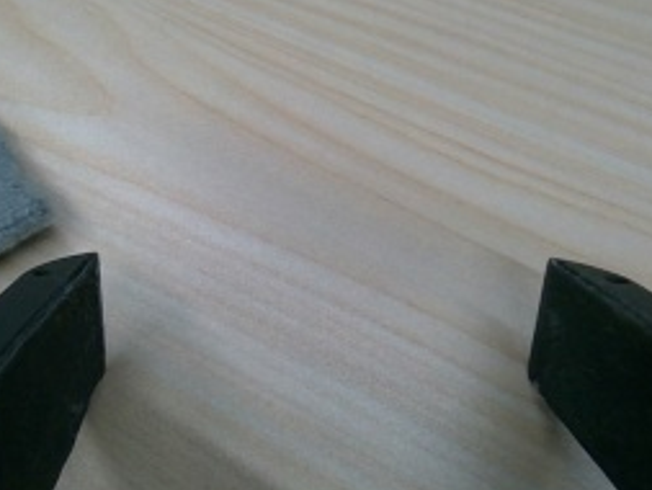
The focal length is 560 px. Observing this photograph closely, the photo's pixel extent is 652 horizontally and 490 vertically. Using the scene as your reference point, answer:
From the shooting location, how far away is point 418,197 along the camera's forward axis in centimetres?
12.4

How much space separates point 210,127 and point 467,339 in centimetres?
7.3

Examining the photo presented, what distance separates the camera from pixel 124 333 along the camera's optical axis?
103mm

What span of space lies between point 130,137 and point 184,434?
0.07 metres

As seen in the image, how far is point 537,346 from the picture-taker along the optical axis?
0.328 ft

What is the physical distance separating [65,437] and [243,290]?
0.04 m

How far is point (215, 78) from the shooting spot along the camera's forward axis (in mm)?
136

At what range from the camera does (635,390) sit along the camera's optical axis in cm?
7.2

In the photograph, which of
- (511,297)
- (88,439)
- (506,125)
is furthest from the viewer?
(506,125)

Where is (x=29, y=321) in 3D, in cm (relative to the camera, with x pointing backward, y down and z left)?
(-6.4, 0.9, 3.6)

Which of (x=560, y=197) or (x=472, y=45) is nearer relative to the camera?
(x=560, y=197)

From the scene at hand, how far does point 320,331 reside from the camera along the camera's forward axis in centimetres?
10.7

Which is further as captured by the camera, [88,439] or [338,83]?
[338,83]

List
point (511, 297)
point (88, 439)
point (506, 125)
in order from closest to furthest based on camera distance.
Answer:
point (88, 439) < point (511, 297) < point (506, 125)

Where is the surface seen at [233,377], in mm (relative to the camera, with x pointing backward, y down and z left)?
(-101, 24, 17)

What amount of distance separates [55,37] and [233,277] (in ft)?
0.28

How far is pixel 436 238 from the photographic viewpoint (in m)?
0.12

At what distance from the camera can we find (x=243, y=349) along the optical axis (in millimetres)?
103

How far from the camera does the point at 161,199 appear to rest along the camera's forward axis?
0.386 ft

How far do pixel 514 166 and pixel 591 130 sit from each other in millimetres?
23

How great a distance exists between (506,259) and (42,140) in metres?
0.10

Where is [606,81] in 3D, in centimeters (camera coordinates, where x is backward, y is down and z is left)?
(-14.6, -4.0, -6.8)

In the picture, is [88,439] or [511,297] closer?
[88,439]
